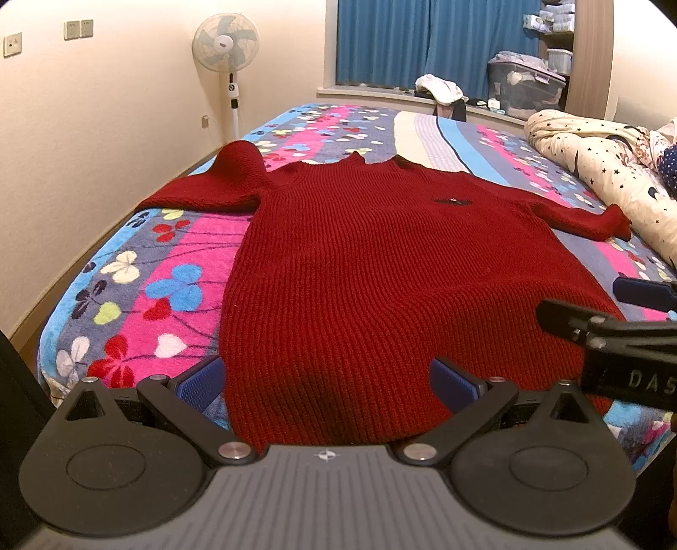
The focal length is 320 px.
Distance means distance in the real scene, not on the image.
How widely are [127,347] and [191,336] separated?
6.7 cm

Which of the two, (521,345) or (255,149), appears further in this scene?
(255,149)

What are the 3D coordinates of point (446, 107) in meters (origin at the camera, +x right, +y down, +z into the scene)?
(0.796, -1.189, 1.801)

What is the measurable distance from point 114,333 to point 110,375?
0.052m

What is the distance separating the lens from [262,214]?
0.386 meters

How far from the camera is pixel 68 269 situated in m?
0.985

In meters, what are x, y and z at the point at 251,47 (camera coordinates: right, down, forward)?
(-0.483, -1.469, 1.525)

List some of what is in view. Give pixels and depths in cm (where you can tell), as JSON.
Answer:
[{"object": "standing fan", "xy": [227, 47], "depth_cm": 146.1}, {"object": "flowered blanket", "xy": [161, 292], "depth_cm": 30.4}, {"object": "star-patterned duvet", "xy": [601, 169]}, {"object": "storage box", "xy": [525, 85], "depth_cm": 162.1}, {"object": "dark red knitted sweater", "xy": [372, 262], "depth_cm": 32.7}]

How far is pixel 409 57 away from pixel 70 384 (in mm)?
2909

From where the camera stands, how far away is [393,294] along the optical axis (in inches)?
11.41

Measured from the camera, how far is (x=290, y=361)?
22.4 cm

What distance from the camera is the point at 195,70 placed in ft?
5.152

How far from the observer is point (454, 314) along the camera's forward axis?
246 mm

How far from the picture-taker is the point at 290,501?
4.6 centimetres

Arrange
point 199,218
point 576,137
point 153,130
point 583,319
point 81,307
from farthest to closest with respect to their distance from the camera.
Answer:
point 153,130
point 576,137
point 199,218
point 81,307
point 583,319

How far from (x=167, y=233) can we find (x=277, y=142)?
52.2cm

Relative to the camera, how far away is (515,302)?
0.820 ft

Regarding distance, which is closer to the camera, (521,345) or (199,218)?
(521,345)
